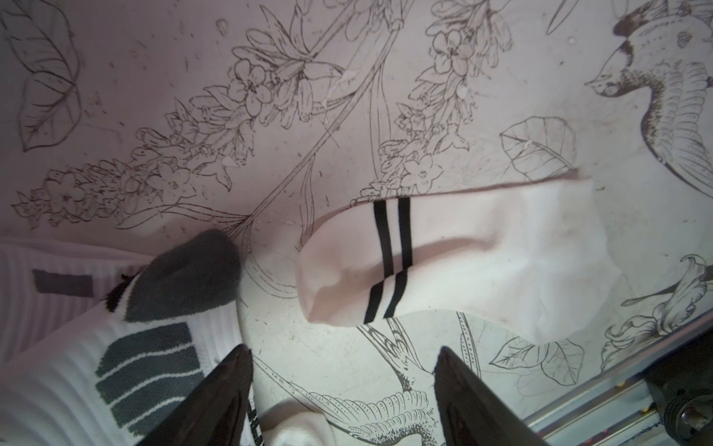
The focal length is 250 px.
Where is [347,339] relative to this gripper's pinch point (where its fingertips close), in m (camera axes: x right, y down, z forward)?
(0.002, 0.019, 0.059)

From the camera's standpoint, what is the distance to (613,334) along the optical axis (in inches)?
6.52

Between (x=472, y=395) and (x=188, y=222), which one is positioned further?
(x=188, y=222)

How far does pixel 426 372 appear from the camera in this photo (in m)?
0.163

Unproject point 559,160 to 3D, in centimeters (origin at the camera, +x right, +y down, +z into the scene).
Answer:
(12.1, -3.0, 14.0)

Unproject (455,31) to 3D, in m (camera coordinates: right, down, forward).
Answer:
(0.055, -0.087, 0.123)

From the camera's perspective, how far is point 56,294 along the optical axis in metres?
0.118

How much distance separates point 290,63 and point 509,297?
176mm

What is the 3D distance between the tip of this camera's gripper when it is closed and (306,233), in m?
0.065

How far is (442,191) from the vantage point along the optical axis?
140 mm

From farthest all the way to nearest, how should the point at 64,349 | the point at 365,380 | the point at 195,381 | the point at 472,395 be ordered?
the point at 365,380 > the point at 195,381 > the point at 64,349 > the point at 472,395

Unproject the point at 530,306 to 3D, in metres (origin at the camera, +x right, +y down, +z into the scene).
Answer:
(0.117, 0.052, 0.157)

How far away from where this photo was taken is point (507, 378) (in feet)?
0.551

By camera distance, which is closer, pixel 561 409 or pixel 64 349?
pixel 64 349

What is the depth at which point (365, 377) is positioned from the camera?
0.527 feet

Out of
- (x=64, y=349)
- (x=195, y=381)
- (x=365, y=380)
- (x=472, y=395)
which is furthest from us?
(x=365, y=380)

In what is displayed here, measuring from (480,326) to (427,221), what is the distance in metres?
0.076

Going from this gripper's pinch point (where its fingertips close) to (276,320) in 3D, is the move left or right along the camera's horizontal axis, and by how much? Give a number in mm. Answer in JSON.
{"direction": "left", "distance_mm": 41}

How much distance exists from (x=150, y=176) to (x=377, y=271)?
12.9 cm

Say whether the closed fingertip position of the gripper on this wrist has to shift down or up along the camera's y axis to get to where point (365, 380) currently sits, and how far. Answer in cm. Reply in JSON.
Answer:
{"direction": "down", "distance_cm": 4.7}

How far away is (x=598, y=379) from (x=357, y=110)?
9.22 inches

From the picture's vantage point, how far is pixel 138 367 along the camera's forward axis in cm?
11.7

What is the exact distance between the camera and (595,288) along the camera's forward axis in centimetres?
15.7

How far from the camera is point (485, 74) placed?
0.421ft

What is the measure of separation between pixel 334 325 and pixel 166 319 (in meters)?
0.084

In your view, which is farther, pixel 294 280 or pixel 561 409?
pixel 561 409

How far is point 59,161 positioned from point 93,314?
7.5cm
